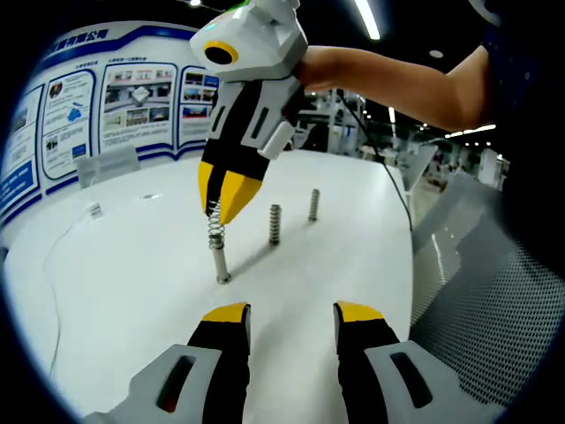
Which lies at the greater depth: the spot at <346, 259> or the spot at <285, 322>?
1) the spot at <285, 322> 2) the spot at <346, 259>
2
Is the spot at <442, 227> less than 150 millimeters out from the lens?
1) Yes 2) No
2
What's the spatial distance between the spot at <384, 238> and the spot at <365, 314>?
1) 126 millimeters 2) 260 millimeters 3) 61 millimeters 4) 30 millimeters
2
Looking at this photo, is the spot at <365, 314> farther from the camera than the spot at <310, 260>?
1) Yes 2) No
2
